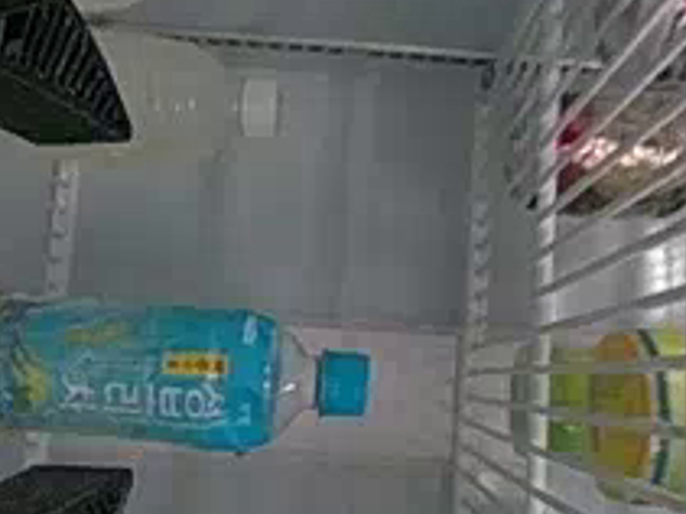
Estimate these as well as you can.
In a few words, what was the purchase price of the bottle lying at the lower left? The photo cannot show that.
In this picture, how far from the camera is the blue-capped bottle at x=138, y=378 in centimetres? 30.5
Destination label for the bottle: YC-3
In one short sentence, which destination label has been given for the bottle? The destination label given for the bottle is YC-3.
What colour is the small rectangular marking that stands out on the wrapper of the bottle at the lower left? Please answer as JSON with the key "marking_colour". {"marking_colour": "yellow"}
In this picture, how far from the camera is the spot at x=460, y=365 in centimetres? 47.4
For this image, determine the depth of the spot at x=284, y=499. Answer in centimetres. 47.3
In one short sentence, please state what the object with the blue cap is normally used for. It is normally used for holding a drink.
Please report the distance between the lens and the spot at x=255, y=190. Answer in centimetres. 50.6
